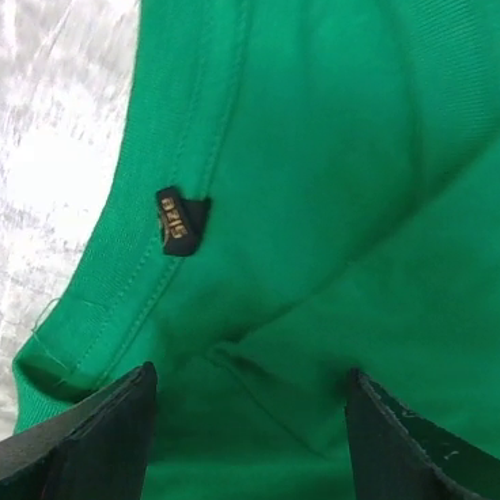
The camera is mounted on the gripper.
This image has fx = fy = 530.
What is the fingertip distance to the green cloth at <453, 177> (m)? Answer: 0.077
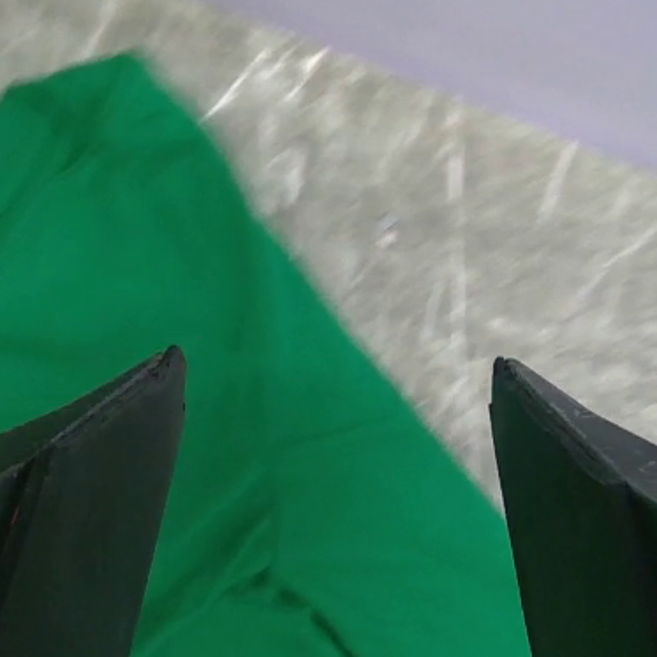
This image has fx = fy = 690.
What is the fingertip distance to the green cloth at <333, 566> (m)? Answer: 0.227
